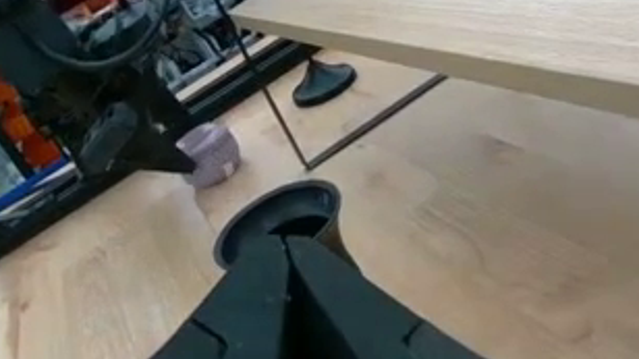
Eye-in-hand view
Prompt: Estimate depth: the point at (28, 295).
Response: About 605 mm from the camera.

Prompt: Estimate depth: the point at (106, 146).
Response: About 501 mm from the camera.

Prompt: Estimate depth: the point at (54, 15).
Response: About 464 mm from the camera.

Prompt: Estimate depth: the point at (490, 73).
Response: About 237 mm from the camera.

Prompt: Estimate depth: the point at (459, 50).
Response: About 252 mm from the camera.

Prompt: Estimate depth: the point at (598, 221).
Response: About 376 mm from the camera.

